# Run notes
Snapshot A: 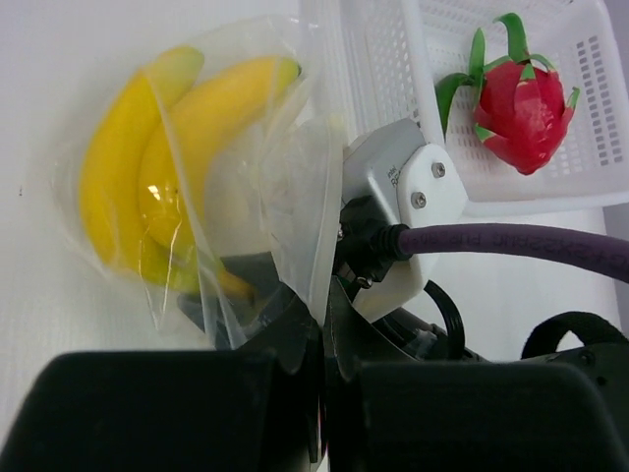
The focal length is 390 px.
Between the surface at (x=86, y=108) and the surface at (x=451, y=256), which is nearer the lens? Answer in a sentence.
Of the surface at (x=451, y=256) and the surface at (x=86, y=108), the lower depth value goes to the surface at (x=86, y=108).

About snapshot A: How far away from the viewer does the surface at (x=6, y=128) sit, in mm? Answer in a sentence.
The surface at (x=6, y=128) is at a depth of 246 mm.

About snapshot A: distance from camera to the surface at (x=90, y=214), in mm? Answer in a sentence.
The surface at (x=90, y=214) lies at roughly 210 mm from the camera.

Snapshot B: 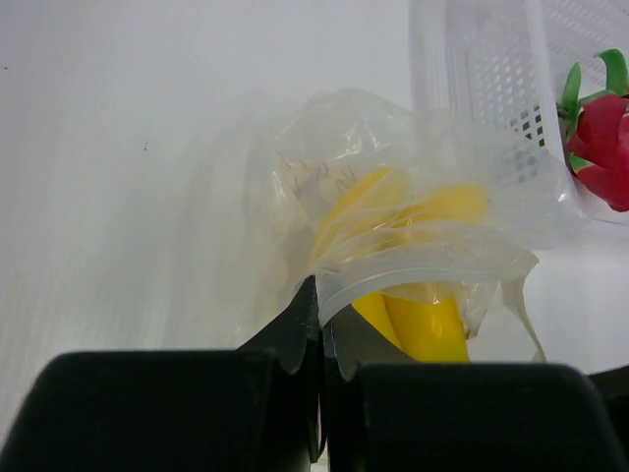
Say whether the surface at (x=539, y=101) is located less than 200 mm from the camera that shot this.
no

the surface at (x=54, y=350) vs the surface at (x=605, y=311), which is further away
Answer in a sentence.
Between the surface at (x=605, y=311) and the surface at (x=54, y=350), the one that lies farther from the camera is the surface at (x=605, y=311).

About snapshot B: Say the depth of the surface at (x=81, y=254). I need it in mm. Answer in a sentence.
The depth at the surface at (x=81, y=254) is 224 mm.

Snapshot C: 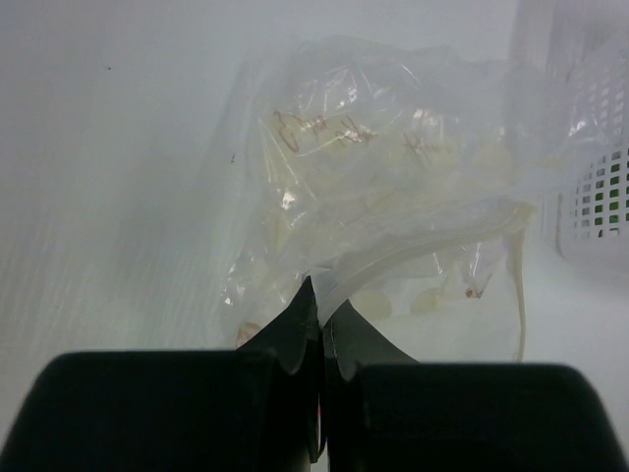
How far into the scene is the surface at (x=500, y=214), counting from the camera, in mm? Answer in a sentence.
The estimated depth of the surface at (x=500, y=214) from the camera is 342 mm.

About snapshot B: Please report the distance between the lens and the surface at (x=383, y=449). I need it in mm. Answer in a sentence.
The distance between the lens and the surface at (x=383, y=449) is 30 mm.

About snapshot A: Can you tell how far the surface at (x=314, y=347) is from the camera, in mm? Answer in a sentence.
Measured from the camera, the surface at (x=314, y=347) is 84 mm away.

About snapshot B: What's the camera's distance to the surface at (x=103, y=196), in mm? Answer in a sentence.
The image puts the surface at (x=103, y=196) at a depth of 235 mm.

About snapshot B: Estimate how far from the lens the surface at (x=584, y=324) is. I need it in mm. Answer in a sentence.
The surface at (x=584, y=324) has a depth from the camera of 422 mm.

